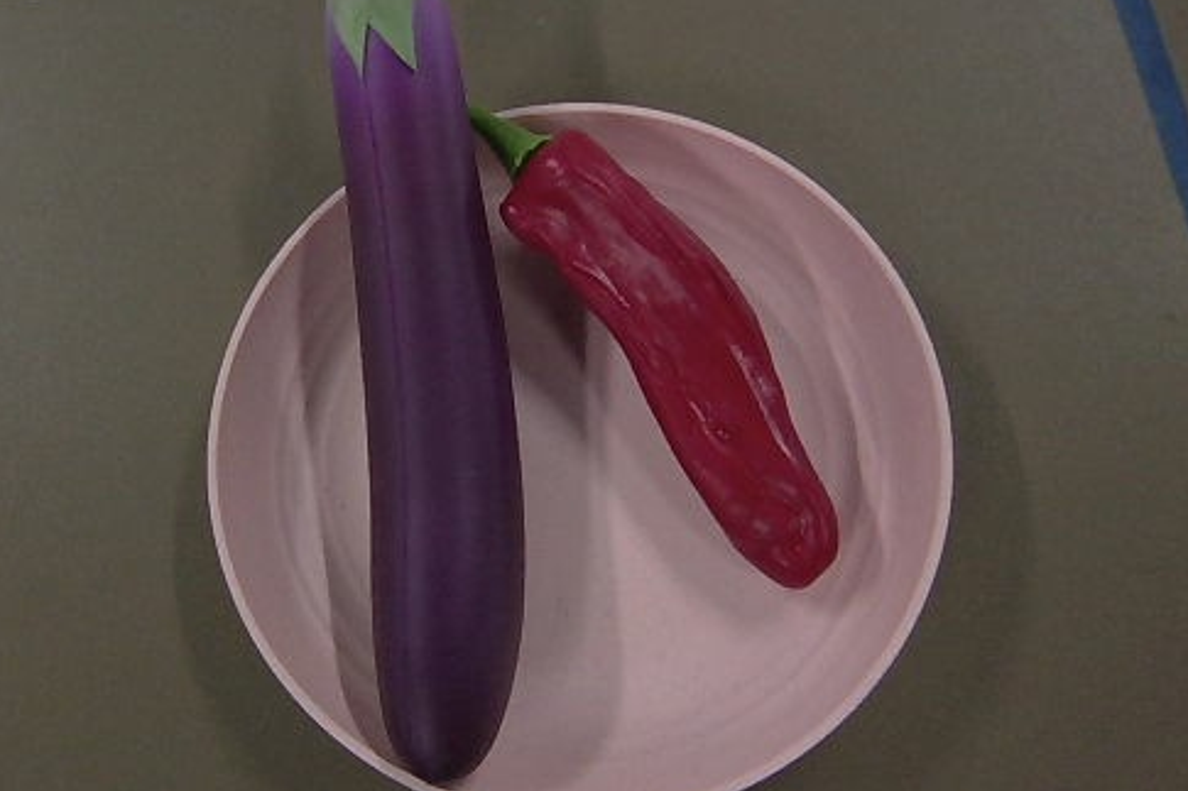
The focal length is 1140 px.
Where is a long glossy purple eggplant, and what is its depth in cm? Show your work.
Position in the image: (432, 331)
Opposite edges: (359, 317), (500, 306)
Span in the image = sqrt((500 - 359)^2 + (317 - 306)^2) = 141 px
Real span: about 3.8 cm
Depth = focal length * real span / span in the image = 1140 * 3.8 / 141 = 30.7 cm
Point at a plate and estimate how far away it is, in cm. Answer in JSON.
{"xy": [677, 674], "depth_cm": 30.6}
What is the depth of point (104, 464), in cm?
35.1
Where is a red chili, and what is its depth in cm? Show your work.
Position in the image: (682, 324)
Opposite edges: (536, 133), (833, 552)
Span in the image = sqrt((833 - 536)^2 + (552 - 133)^2) = 514 px
Real span: about 13.9 cm
Depth = focal length * real span / span in the image = 1140 * 13.9 / 514 = 30.8 cm
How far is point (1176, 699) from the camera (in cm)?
29.2
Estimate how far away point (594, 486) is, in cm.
32.5
